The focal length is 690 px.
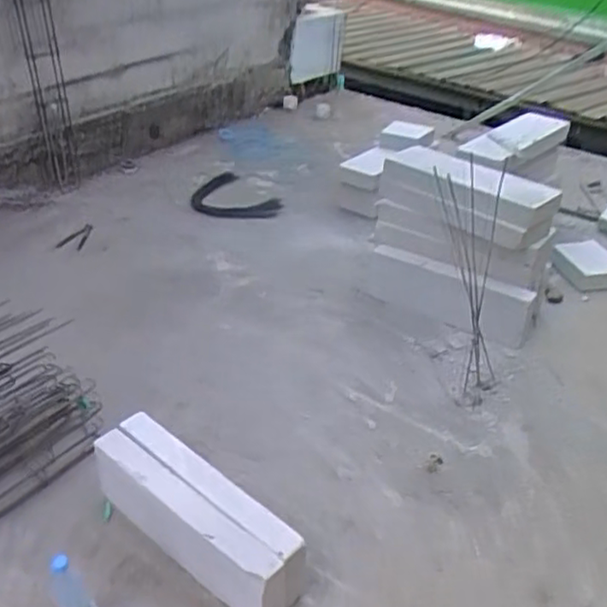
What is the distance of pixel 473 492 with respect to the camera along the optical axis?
193.0 centimetres

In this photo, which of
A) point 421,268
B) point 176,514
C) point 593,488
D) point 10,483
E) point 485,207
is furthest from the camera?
point 421,268

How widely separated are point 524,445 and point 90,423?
4.378 feet

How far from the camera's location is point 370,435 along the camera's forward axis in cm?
208.9

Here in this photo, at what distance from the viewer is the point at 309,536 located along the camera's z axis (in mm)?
1769

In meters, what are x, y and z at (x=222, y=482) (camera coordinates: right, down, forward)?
(-0.195, 0.432, 1.630)

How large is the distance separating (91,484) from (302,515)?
587 millimetres

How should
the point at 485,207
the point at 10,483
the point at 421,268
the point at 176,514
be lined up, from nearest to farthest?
the point at 176,514
the point at 10,483
the point at 485,207
the point at 421,268

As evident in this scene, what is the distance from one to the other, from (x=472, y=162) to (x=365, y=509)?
137.9cm

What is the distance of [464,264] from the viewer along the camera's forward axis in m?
2.485

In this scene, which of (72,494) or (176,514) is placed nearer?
(176,514)

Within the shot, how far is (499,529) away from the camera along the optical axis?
183.0cm

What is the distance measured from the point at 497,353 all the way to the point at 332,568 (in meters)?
1.121

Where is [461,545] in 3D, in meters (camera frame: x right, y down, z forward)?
(0.413, 0.634, 1.792)

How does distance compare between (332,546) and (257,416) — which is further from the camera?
(257,416)

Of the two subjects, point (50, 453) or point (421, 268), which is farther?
point (421, 268)

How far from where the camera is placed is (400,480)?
197.1cm

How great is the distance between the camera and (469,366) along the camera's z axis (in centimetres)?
247.6

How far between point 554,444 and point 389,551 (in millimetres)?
730

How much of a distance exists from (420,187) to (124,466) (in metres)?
1.637

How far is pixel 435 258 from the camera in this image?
273.9 centimetres

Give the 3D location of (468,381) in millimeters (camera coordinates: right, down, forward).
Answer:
(573, 274, 2406)

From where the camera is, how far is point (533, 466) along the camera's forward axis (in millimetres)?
2082
